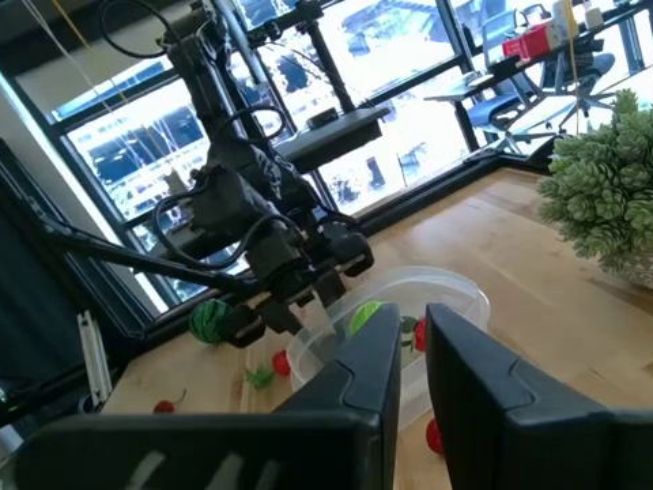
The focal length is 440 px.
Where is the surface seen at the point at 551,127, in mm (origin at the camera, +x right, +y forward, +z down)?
(1532, 2854, -802)

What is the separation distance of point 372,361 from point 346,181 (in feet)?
11.240

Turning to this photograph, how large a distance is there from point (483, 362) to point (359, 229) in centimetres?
70.7

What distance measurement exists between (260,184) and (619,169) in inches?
13.55

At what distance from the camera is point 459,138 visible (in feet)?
11.107

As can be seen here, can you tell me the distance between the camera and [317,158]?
1.272m

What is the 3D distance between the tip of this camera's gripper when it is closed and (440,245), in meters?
0.519

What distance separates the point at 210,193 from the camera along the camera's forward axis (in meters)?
0.479

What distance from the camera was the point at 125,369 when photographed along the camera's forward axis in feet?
2.494

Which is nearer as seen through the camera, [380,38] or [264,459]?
[264,459]

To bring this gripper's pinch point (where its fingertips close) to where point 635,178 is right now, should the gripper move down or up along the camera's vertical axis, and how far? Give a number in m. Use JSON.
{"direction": "up", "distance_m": 0.065}

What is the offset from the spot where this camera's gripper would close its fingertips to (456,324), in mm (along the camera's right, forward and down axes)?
(5, -19, -3)

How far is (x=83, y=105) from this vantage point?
10.864 ft

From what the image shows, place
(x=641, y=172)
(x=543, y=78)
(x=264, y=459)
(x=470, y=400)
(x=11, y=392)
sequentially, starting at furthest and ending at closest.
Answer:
(x=543, y=78)
(x=11, y=392)
(x=641, y=172)
(x=470, y=400)
(x=264, y=459)

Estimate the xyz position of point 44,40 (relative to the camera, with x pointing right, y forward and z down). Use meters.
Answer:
(-1.881, 3.162, -1.374)

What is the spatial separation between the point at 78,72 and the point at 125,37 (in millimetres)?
432

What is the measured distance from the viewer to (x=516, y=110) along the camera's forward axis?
112.50 inches

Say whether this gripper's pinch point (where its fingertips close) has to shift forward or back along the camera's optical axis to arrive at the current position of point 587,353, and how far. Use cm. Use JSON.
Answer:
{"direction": "forward", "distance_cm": 20.3}

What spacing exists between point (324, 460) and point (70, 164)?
3872 millimetres

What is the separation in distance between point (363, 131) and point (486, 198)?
0.636 metres

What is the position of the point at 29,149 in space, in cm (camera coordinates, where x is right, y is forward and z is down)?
(-202.8, 324.6, -65.9)

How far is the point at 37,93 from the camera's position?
326.3cm

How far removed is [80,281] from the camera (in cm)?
72.7

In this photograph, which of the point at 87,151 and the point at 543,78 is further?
the point at 87,151

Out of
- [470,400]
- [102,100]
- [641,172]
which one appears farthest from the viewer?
[102,100]

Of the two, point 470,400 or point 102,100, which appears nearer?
point 470,400

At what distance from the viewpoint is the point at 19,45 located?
124.34 inches
